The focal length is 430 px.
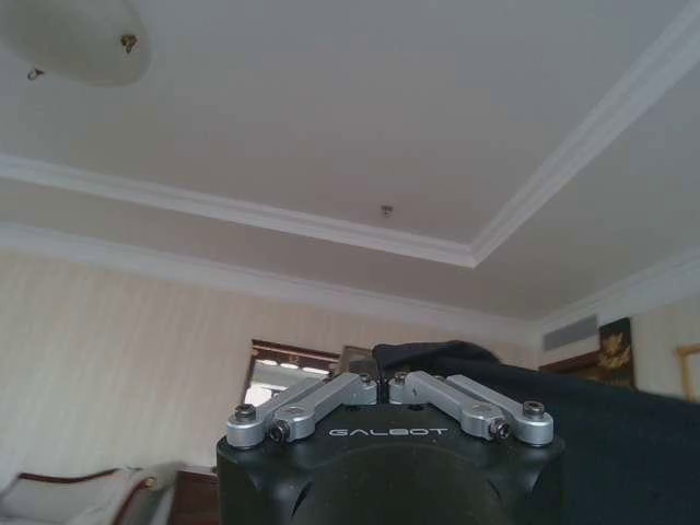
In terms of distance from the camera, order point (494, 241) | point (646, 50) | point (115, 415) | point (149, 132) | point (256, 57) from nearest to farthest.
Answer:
point (646, 50) < point (256, 57) < point (149, 132) < point (494, 241) < point (115, 415)

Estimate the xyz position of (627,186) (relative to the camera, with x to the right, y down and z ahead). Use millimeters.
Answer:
(1239, -359, 1930)

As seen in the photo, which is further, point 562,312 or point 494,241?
point 562,312

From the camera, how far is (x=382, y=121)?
1.94 meters

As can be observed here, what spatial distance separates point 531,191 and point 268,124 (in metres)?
1.36

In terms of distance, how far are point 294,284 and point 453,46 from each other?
2507 millimetres

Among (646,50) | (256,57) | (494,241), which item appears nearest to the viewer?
(646,50)

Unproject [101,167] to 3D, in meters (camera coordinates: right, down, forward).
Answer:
(-1.564, -0.613, 2.672)

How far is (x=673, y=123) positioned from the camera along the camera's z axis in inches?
61.79

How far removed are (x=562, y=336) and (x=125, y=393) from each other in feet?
11.22

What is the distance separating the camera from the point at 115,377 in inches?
127.91

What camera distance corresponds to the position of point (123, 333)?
336.9 centimetres

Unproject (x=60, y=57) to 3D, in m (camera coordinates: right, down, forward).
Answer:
(-0.961, -0.688, 1.413)

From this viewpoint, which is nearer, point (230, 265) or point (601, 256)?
point (601, 256)

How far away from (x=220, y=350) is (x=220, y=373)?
180mm

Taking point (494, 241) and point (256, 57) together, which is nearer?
point (256, 57)

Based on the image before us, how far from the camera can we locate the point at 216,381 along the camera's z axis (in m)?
3.34

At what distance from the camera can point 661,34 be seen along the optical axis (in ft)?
4.54

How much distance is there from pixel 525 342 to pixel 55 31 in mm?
3757

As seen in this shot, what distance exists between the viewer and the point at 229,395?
130.87 inches

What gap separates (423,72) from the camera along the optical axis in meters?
1.66

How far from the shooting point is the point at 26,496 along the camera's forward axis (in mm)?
2831

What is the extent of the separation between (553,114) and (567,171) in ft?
0.99
